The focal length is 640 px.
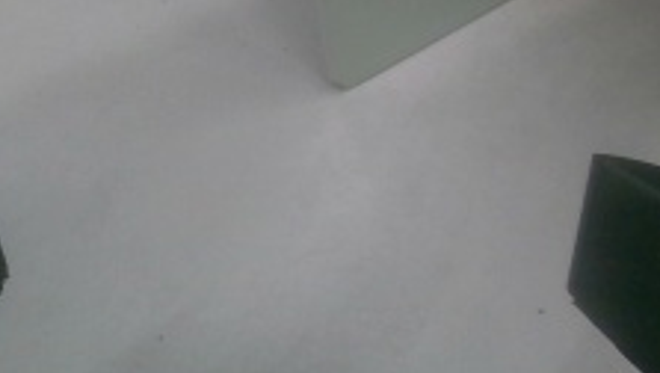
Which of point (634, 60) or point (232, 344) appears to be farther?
point (634, 60)

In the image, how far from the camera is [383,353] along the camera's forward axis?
14.3cm

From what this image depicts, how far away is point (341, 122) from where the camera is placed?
0.182 m

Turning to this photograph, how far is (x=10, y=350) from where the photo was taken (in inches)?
5.05

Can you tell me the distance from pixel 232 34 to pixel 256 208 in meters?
0.068

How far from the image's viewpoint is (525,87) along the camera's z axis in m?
0.202

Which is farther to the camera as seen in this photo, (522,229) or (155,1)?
(155,1)

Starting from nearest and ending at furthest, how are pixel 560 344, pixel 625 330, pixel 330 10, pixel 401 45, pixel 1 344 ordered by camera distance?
pixel 625 330 < pixel 1 344 < pixel 560 344 < pixel 330 10 < pixel 401 45

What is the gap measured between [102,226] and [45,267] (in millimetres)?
16

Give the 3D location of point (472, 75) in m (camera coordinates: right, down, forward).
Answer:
(0.042, -0.034, 0.202)

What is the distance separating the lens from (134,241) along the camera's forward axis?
14.9 centimetres

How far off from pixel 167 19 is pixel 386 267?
107mm

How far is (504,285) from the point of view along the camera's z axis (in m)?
0.158

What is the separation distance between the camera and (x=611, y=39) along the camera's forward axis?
0.727ft

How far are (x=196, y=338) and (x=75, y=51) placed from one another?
10.1 cm

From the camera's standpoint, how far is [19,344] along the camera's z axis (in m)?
0.129

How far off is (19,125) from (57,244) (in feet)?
0.137

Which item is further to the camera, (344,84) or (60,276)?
(344,84)

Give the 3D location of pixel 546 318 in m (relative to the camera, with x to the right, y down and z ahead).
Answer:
(0.047, 0.029, 0.155)

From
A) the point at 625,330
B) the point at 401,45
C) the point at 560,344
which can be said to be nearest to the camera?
the point at 625,330

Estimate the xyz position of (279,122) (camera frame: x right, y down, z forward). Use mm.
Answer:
(-14, -18, 179)

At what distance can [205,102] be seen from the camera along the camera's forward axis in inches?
7.08
